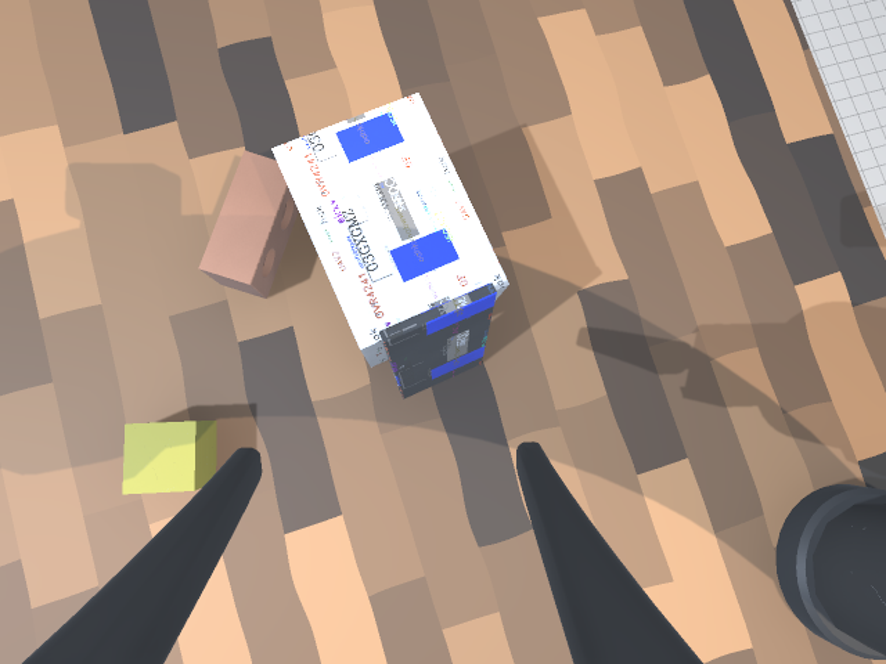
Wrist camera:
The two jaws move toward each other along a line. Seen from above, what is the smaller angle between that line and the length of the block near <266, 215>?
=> 72 deg
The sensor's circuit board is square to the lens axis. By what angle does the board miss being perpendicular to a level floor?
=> 81 deg
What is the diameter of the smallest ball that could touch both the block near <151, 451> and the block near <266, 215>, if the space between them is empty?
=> 72 mm
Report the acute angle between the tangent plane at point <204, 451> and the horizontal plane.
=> 90 deg
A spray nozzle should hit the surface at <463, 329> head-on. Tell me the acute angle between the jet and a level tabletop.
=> 12 deg
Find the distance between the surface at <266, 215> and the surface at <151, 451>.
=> 129 mm
